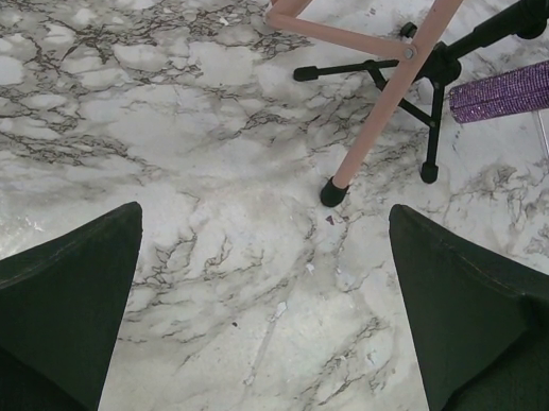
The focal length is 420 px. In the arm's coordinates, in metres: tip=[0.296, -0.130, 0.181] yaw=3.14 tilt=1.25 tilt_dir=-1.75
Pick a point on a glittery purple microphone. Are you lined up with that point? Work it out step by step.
Glittery purple microphone: pixel (525, 89)
Where the gripper would land, going straight down: (159, 258)
Error right in the image ≈ 0.238 m
Error up in the image ≈ 0.126 m
Image right, in the arm's axes = (cos(yaw), sin(yaw)) = (cos(3.14), sin(3.14)) = (-1.000, 0.002)
Image up, in the arm's axes = (-sin(yaw), cos(yaw)) = (-0.002, -1.000)
Move = error right × image right + error up × image up = 0.238 × (-1.000, 0.002) + 0.126 × (-0.002, -1.000) = (-0.238, -0.126) m
New position = tip + move = (0.296, -0.130) + (-0.238, -0.126) = (0.058, -0.256) m
Distance to move = √((-0.238)² + (-0.126)²) = 0.269 m
Lined up (within 0.02 m)? 0.269 ≥ 0.02, so no
